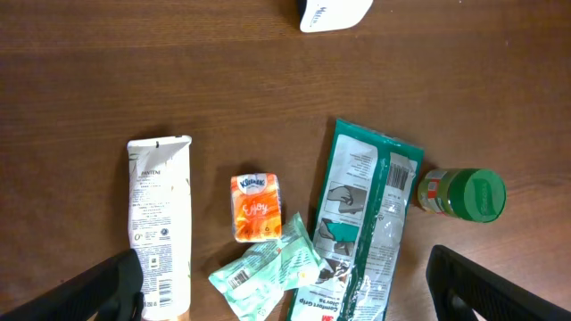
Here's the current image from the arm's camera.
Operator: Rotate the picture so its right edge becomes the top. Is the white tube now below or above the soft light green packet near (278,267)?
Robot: Below.
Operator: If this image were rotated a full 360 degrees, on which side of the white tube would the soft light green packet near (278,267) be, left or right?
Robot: Right.
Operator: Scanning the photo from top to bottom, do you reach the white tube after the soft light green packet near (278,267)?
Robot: No.
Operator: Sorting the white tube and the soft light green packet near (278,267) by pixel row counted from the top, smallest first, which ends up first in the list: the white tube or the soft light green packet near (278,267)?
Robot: The white tube.
